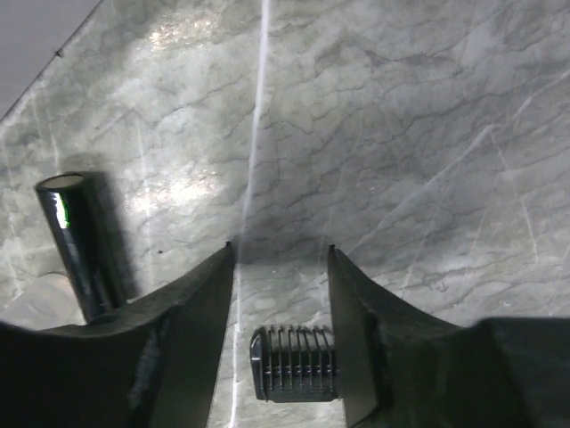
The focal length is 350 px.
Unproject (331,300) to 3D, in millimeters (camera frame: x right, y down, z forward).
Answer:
(16, 35, 139)

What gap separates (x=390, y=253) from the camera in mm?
150

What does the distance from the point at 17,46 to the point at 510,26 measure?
0.527 feet

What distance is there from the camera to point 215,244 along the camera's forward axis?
0.150 metres

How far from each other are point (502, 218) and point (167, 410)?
137 millimetres

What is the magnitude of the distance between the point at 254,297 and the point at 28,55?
12.5 centimetres

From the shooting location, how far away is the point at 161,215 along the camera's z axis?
144mm

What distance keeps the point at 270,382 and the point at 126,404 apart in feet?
0.415

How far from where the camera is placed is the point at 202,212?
0.469ft

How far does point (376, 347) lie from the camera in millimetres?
63

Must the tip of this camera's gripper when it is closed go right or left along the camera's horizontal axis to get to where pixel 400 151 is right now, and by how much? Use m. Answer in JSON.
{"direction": "right", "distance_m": 0.046}

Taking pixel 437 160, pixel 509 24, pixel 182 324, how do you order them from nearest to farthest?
1. pixel 182 324
2. pixel 509 24
3. pixel 437 160

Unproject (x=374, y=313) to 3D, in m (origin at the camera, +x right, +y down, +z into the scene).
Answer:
(0.018, 0.023, 0.078)

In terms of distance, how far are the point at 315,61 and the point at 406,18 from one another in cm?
3.1

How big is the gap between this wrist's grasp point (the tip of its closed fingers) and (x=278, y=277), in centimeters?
1.3

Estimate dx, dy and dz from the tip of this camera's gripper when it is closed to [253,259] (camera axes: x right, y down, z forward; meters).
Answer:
(-0.011, 0.002, 0.004)

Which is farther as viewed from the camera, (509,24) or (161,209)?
(161,209)

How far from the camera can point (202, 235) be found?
14.8 centimetres

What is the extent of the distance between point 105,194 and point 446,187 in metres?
0.135

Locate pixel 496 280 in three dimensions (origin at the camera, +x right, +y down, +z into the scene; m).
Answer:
(0.092, 0.031, 0.156)

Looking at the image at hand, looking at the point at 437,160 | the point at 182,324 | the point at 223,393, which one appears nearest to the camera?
the point at 182,324

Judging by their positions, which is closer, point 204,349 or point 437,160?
point 204,349

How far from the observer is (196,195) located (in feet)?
0.457

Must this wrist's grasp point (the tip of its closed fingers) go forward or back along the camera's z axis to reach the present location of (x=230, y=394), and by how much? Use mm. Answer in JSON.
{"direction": "forward", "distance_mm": 46}

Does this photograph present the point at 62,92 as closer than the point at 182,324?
No

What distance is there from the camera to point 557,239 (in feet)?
0.479

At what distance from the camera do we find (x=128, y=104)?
0.406ft
